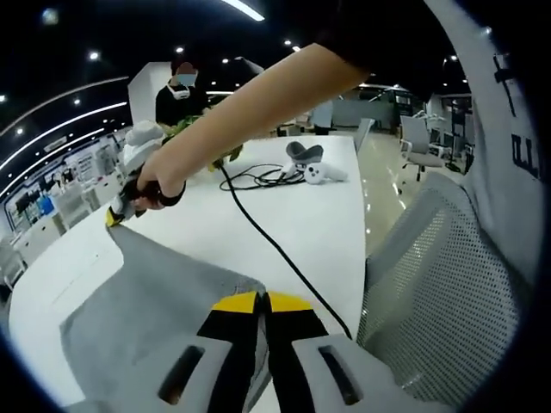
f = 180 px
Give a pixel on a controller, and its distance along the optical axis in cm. 314,167, 54.9 centimeters
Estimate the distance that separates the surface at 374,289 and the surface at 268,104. My estimate is 27.4 centimeters.
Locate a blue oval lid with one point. This image doesn't seem to have a blue oval lid in it.
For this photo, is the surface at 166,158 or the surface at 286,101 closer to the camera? The surface at 286,101.
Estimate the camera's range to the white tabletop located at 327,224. I'd estimate 36.2 centimeters.
